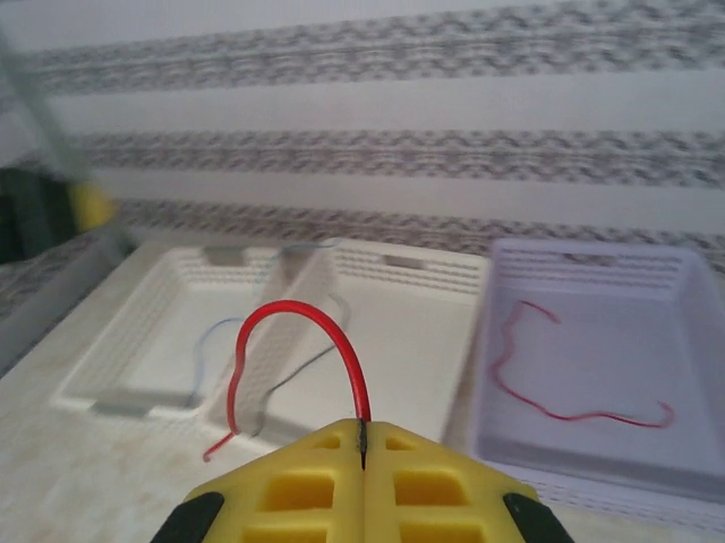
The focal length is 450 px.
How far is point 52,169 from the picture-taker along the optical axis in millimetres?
794

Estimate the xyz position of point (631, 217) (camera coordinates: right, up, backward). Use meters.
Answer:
(0.341, 0.074, -0.561)

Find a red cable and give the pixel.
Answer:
[300,308]

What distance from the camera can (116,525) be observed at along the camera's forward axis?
491 mm

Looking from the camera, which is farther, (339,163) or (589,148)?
(339,163)

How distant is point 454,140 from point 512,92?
0.090 m

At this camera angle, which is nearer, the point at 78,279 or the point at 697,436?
the point at 697,436

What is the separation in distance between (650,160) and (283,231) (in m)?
0.545

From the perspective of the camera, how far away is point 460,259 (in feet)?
2.005

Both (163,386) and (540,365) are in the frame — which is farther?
(163,386)

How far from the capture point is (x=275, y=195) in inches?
28.67

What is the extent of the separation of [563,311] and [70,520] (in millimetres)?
662

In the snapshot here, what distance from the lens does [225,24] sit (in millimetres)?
562

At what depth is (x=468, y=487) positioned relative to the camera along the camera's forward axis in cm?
6.5

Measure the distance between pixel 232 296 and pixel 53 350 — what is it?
0.986 ft

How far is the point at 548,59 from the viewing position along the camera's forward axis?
1.555 feet

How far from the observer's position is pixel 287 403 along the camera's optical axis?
57.4 centimetres

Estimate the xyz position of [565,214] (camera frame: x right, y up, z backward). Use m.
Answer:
(0.269, 0.082, -0.588)
